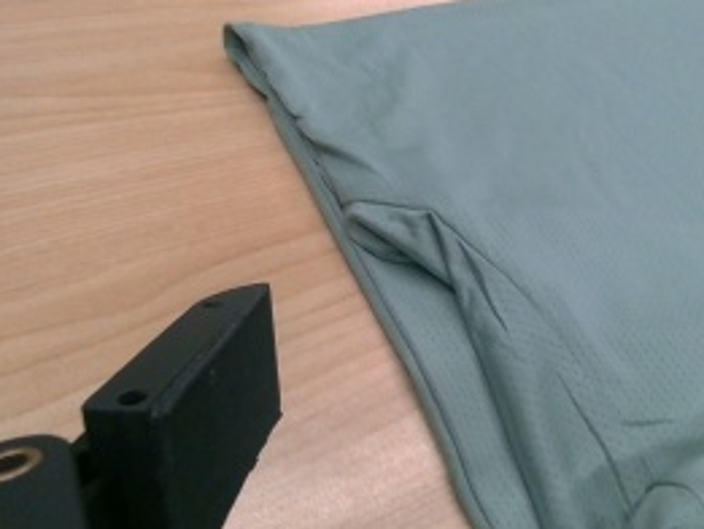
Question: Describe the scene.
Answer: A grey-green piece of fabric with a fine dotted texture lies on a light wood-grain surface, with folds and wrinkles along its left side. A black gripper part with small holes reaches in from the lower left. Bare wood is visible to the left of the fabric.

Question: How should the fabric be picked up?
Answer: Pinch a raised fold gently

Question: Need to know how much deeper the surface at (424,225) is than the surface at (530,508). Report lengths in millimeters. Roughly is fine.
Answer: 48mm

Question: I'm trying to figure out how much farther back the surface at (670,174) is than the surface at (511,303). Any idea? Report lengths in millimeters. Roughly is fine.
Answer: 44mm

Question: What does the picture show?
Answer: A black gripper finger is beside a wrinkled grey-green cloth item on a wooden surface.

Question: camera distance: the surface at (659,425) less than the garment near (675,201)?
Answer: yes

